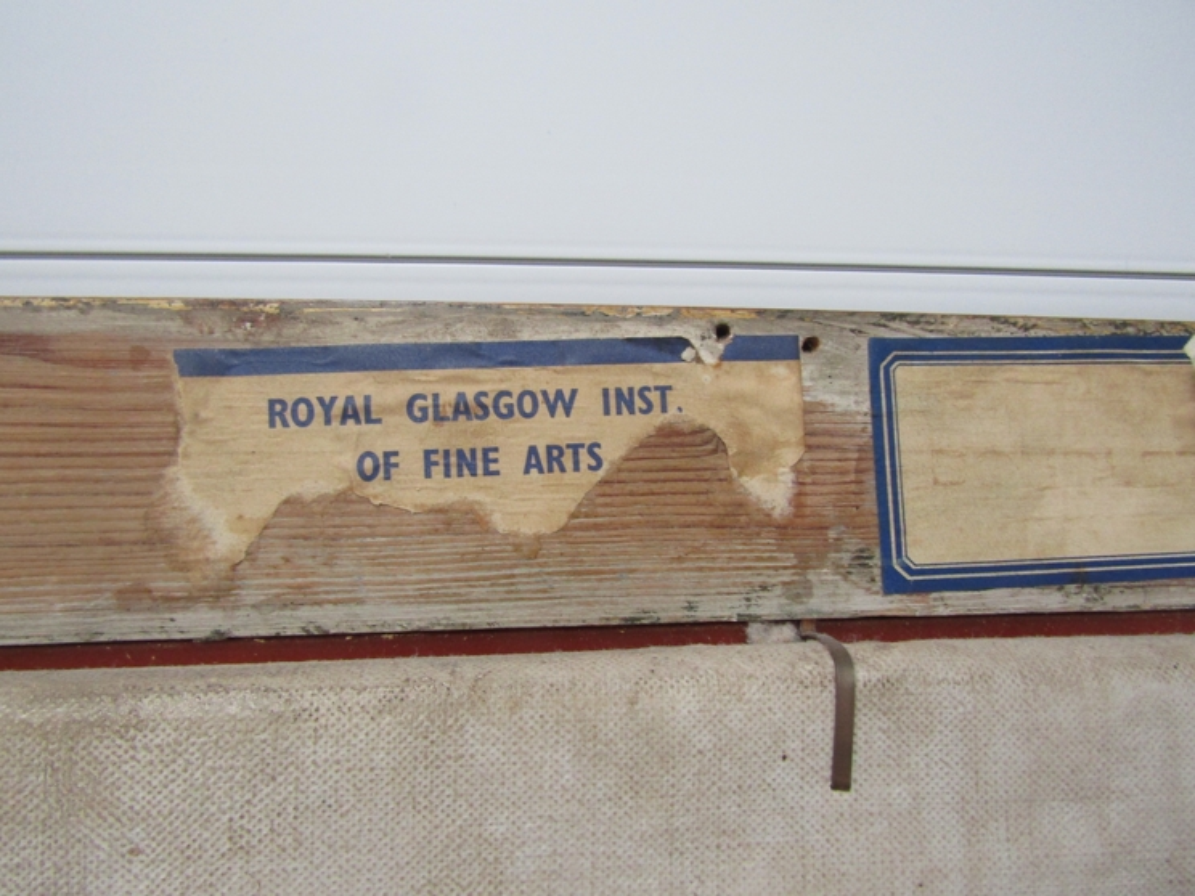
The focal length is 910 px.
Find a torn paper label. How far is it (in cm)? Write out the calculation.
Position in the image: (466, 423)
Edges: (182, 447), (799, 403)
Span in pixels = √((799 − 182)² + (447 − 403)²) = 619 px
Actual span ≈ 10.2 cm
Distance = focal length × actual span / span in pixels = 910 × 10.2 / 619 = 15.0 cm
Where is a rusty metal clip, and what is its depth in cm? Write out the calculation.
Position in the image: (839, 705)
Edges: (811, 622), (848, 789)
Span in pixels = √((848 − 811)² + (789 − 622)²) = 171 px
Actual span ≈ 2.8 cm
Distance = focal length × actual span / span in pixels = 910 × 2.8 / 171 = 14.9 cm
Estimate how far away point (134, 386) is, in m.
0.15
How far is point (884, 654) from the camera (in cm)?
15.4
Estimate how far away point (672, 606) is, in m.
0.15
